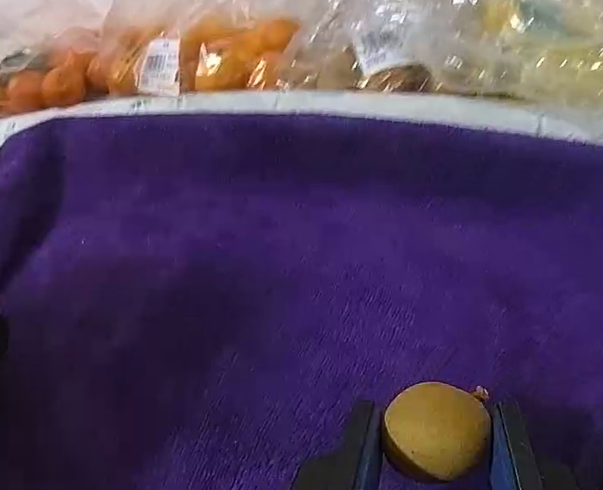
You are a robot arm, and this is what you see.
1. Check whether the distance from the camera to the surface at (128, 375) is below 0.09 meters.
Nope.
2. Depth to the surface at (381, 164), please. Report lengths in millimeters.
210
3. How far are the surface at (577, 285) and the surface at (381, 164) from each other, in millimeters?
92
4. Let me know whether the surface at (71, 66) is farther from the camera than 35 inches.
Nope.
